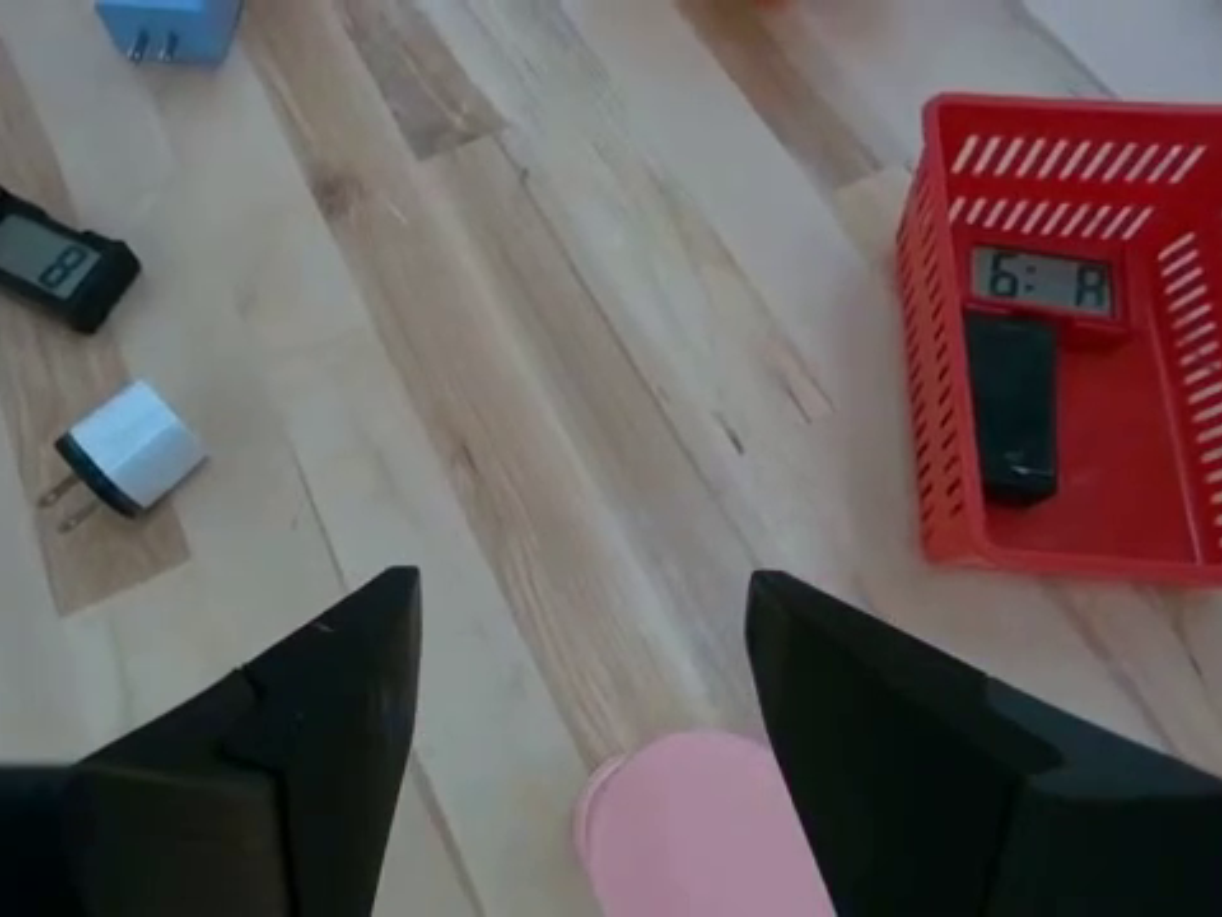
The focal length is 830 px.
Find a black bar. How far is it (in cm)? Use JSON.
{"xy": [1009, 411], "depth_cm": 26.3}
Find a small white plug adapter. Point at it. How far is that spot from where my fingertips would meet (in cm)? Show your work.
Where the fingertips would meet: at (588, 603), depth ≈ 10.9 cm
Small white plug adapter: at (131, 444), depth ≈ 25.7 cm
Ahead = object depth − fingertip depth = 25.7 − 10.9 = 14.8 cm
Right of the fingertips ≈ -12.8 cm
Down from the fingertips ≈ -2.4 cm
Distance = √(ahead² + right² + down²) = √(14.8² + (-12.8)² + (-2.4)²) = 19.7 cm
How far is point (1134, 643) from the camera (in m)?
0.253
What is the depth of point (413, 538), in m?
0.273
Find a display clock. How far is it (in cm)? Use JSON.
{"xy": [1039, 284], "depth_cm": 28.3}
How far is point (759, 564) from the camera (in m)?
0.266
